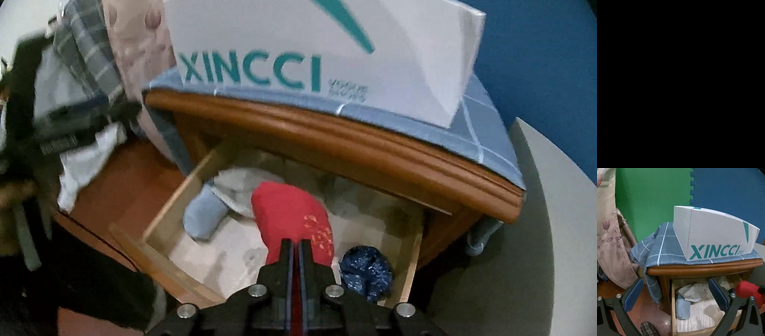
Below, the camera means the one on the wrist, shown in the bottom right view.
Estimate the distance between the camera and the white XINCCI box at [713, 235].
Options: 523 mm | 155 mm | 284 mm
155 mm

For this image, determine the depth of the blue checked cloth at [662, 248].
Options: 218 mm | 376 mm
218 mm

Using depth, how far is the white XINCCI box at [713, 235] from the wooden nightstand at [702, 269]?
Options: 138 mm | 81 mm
81 mm

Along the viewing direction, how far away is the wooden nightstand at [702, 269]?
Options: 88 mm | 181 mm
181 mm

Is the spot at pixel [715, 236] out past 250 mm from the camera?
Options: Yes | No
No

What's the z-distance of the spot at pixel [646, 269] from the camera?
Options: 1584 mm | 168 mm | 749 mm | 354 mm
168 mm

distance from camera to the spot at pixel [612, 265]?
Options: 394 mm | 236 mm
394 mm

